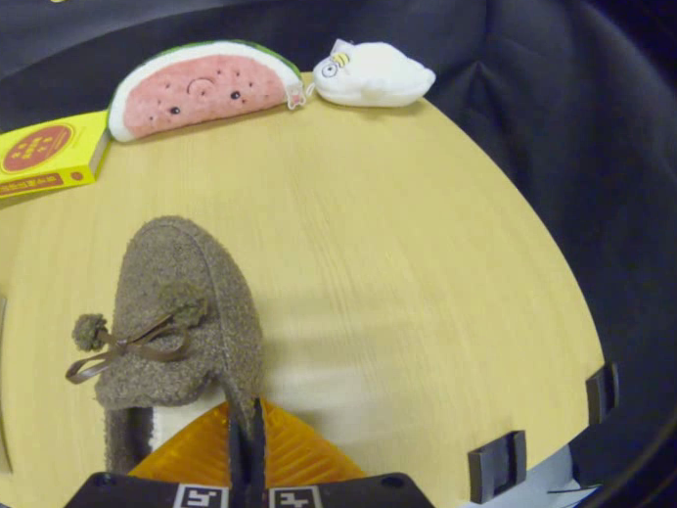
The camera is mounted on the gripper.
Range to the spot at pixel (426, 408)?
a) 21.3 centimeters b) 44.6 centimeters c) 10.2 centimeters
a) 21.3 centimeters
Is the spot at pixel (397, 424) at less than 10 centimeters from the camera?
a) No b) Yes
a) No
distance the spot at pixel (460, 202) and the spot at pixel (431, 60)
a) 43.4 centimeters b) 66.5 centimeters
b) 66.5 centimeters
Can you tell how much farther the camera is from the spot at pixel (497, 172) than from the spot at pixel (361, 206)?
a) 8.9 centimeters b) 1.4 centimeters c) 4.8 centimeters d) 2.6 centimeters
a) 8.9 centimeters
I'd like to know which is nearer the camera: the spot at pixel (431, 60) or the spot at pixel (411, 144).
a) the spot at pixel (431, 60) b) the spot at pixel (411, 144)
b) the spot at pixel (411, 144)
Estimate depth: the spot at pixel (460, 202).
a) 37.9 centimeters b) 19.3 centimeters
a) 37.9 centimeters
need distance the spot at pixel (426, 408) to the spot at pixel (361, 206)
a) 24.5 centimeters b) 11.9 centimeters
a) 24.5 centimeters
